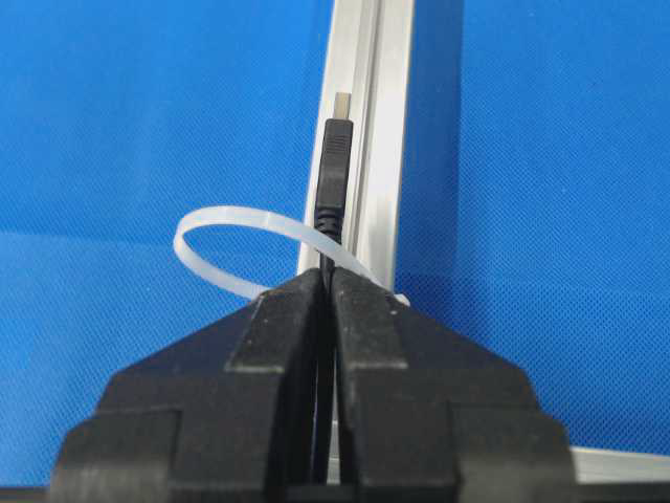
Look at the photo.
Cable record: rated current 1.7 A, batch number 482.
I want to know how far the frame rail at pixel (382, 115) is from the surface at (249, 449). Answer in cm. 18.1 centimetres
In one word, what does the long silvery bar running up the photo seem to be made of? Metal
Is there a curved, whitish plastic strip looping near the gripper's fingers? Yes, there is.
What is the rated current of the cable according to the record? The cable's rated current is 1.7 A.
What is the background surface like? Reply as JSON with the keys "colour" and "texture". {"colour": "blue", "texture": "woven fabric-like"}
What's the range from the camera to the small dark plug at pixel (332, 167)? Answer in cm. 16.5 centimetres
